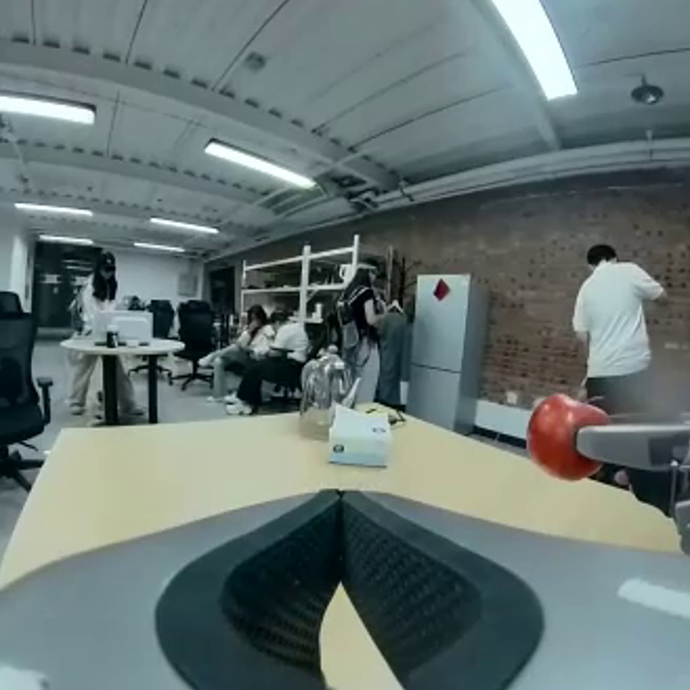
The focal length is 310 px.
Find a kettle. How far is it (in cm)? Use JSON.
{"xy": [326, 384], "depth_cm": 79.9}
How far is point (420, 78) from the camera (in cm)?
181.2
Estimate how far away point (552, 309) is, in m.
2.431
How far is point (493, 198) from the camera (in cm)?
277.6
